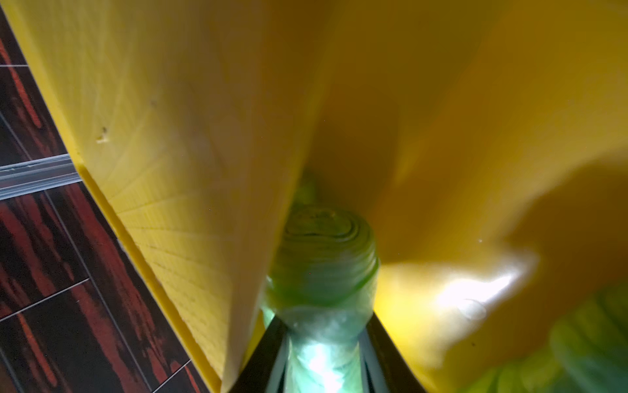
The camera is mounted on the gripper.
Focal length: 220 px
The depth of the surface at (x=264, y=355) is 7.2 centimeters.
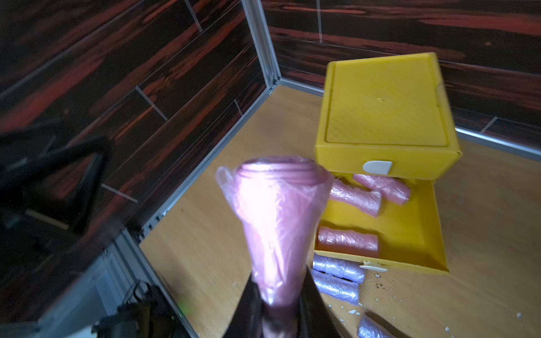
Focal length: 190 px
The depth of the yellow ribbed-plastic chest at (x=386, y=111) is 30.2 centimeters.
